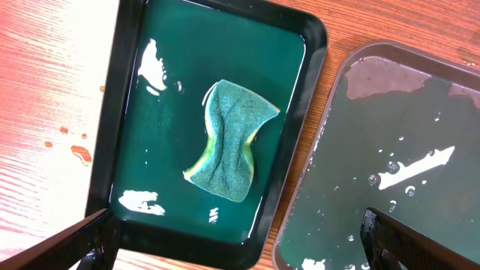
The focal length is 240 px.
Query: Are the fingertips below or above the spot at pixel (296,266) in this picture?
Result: The fingertips appear above the spot at pixel (296,266) in the picture.
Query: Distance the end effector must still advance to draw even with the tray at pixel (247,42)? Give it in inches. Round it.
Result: Around 8 in to go.
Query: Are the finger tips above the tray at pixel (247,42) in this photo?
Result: No.
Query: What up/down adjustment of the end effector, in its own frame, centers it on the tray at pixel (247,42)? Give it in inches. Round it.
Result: Shift 2 in up.
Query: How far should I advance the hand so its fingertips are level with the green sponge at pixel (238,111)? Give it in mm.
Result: Something like 151 mm.
